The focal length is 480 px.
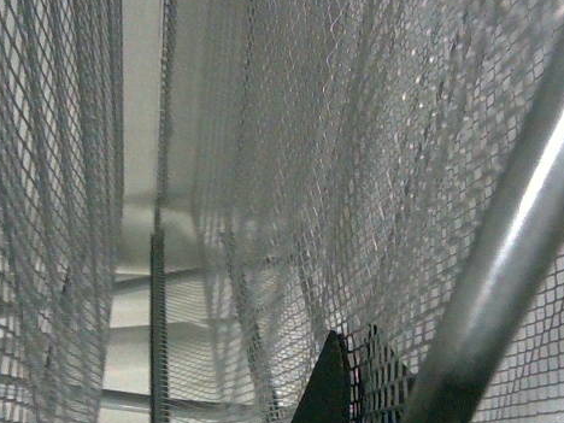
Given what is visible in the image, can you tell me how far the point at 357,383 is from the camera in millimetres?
85

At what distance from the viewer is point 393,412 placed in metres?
0.073

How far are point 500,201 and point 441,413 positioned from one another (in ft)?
0.132

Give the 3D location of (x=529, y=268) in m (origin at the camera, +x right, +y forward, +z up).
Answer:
(0.046, 0.086, -0.010)

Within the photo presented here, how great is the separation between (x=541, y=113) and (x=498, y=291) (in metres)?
0.032

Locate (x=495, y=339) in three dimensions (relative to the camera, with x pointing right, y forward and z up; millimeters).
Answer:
(35, 77, -21)

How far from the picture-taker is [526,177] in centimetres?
8.5

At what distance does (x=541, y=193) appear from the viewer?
0.279 ft

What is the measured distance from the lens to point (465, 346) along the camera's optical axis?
2.95 inches

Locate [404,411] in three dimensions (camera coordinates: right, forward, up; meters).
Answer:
(0.018, 0.070, -0.030)

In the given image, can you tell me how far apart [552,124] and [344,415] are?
6.1 cm

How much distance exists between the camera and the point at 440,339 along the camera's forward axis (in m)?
0.077

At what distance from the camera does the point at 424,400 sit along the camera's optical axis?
0.071 metres

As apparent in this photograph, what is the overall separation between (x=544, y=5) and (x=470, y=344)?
0.094 metres

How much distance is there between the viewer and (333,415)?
0.233 ft

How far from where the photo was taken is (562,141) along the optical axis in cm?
8.3
